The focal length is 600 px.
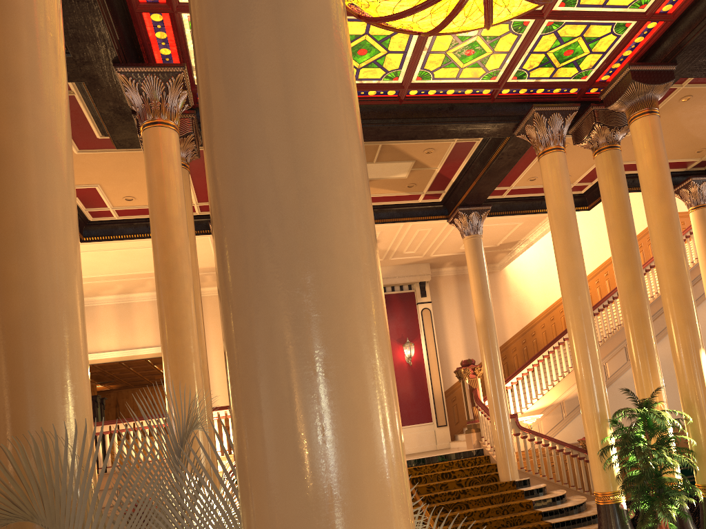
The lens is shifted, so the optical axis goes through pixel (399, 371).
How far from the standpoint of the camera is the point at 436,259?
1528 centimetres

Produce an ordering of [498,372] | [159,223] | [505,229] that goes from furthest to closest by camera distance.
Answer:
1. [505,229]
2. [498,372]
3. [159,223]

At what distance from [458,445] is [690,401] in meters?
8.11

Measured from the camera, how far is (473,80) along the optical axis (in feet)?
24.4

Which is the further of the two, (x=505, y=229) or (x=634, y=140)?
(x=505, y=229)

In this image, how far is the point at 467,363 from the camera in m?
11.9

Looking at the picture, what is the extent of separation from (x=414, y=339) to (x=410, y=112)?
8239mm

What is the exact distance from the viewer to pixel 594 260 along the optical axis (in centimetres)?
1727

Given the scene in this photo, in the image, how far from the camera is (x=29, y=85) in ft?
6.28

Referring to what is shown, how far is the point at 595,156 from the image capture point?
814cm

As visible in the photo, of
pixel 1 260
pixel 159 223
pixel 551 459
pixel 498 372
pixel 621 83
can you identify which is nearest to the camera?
pixel 1 260

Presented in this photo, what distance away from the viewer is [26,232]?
6.02ft

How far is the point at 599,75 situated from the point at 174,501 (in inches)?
312

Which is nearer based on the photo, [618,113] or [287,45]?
[287,45]

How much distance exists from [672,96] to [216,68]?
29.7ft

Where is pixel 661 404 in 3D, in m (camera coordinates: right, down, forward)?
(3.33, 0.43, 7.61)

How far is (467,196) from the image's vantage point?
34.1 ft

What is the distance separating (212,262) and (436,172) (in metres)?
5.73

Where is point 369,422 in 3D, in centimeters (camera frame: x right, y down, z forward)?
(-6, 10, 114)

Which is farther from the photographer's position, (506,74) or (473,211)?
(473,211)

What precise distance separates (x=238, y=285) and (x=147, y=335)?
569 inches

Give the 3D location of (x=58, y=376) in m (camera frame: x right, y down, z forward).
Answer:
(-1.04, 0.02, 1.83)

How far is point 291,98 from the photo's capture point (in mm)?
1179
